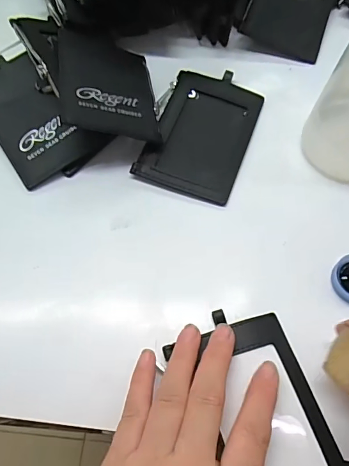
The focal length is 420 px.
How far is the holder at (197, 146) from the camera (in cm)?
32.3
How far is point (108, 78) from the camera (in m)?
0.317
